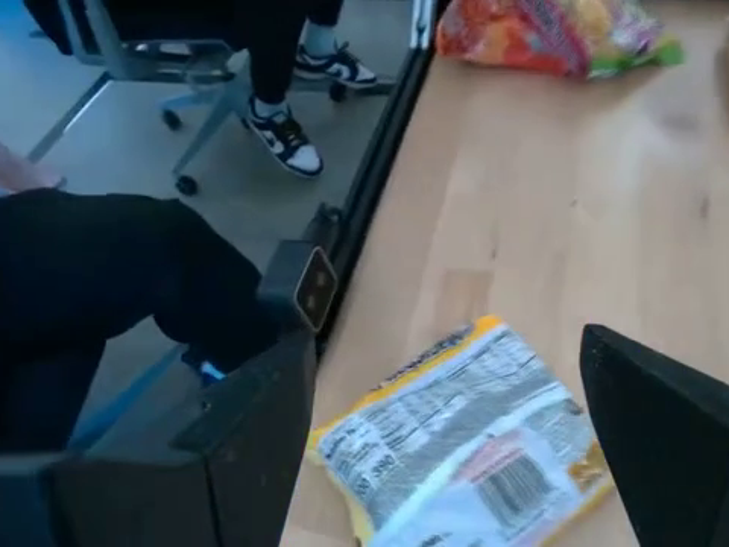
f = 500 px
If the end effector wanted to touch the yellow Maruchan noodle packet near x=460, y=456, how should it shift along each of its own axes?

19 millimeters to the right, 108 millimeters down, 92 millimeters forward.

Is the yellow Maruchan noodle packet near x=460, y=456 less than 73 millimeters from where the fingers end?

No.

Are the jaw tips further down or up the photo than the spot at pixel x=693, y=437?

Up.

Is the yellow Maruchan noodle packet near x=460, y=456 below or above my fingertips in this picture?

Below.

